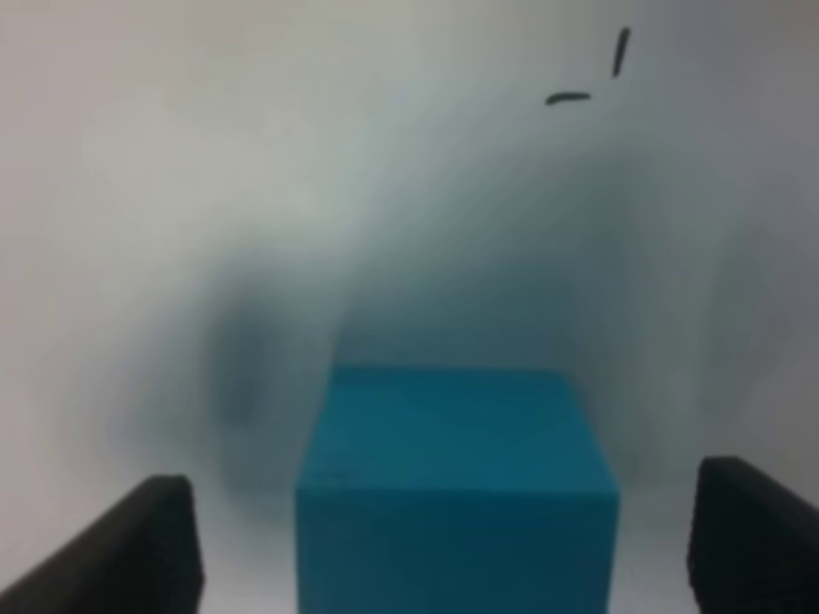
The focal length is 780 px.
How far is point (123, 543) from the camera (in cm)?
9.5
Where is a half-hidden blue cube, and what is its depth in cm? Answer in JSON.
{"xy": [454, 434], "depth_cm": 11.2}
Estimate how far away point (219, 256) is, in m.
0.130
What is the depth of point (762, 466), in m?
0.141
